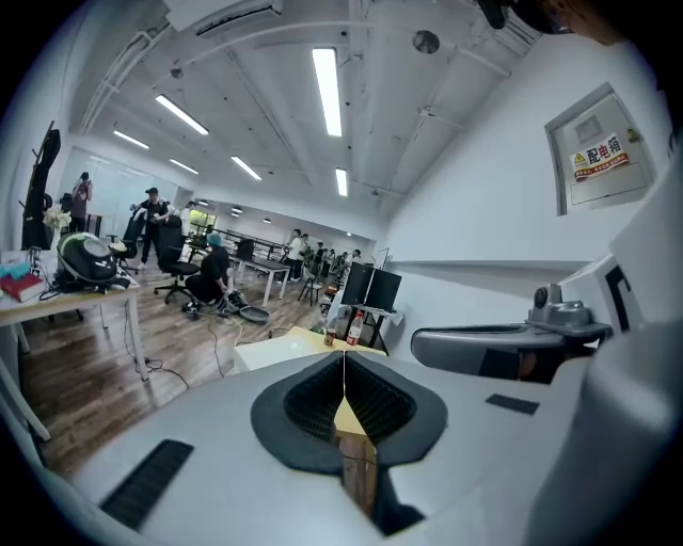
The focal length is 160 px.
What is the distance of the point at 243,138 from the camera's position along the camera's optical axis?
3060mm

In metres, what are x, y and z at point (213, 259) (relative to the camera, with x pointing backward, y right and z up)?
(-1.851, -1.744, 0.155)

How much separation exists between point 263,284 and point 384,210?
4057 millimetres

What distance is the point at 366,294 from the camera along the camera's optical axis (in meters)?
1.94

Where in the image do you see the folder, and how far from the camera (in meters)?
[267,351], 0.578 meters

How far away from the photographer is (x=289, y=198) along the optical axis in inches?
195.15

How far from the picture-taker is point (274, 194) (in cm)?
495.7

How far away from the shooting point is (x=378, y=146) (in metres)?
2.40

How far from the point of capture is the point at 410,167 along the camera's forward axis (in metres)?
2.44

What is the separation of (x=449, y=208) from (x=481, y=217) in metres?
0.56

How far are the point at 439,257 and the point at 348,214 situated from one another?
3.91 metres

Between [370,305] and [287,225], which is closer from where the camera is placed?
[370,305]

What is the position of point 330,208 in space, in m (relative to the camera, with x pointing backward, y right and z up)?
(-4.930, -0.385, 1.999)

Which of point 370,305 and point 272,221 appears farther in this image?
point 272,221

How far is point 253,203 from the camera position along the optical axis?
4.95 m

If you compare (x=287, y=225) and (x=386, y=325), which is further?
(x=287, y=225)

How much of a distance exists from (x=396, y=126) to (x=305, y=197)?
3.71 m

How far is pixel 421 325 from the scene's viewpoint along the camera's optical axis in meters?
1.64
